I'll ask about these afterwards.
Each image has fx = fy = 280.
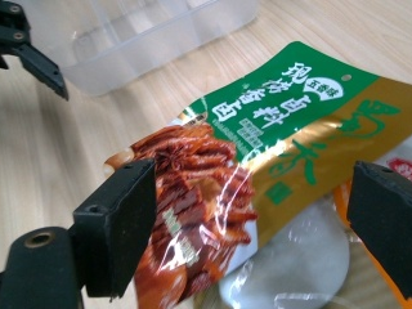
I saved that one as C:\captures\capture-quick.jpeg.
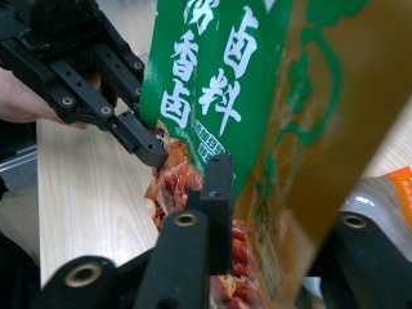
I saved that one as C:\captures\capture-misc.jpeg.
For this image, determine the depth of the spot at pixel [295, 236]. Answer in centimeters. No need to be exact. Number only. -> 7
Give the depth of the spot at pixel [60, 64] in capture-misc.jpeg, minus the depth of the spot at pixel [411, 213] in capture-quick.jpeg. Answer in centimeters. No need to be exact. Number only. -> 12
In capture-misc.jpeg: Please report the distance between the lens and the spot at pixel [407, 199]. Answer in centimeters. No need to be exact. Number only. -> 19
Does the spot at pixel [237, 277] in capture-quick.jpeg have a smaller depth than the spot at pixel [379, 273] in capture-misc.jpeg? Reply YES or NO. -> NO
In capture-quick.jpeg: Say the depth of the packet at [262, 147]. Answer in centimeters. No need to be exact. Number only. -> 20
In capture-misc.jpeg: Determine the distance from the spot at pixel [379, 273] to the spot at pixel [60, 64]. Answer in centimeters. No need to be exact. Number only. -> 21
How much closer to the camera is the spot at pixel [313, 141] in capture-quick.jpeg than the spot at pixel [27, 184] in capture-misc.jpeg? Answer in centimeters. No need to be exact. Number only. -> 95
